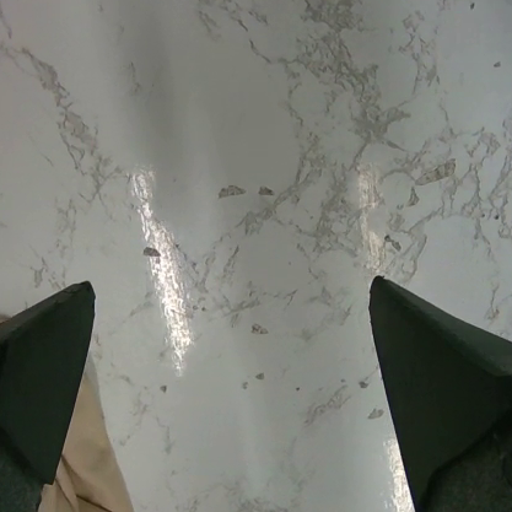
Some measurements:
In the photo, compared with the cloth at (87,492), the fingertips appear higher.
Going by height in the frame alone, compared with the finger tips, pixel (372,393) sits lower.
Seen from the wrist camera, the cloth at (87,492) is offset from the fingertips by 0.10 m left.
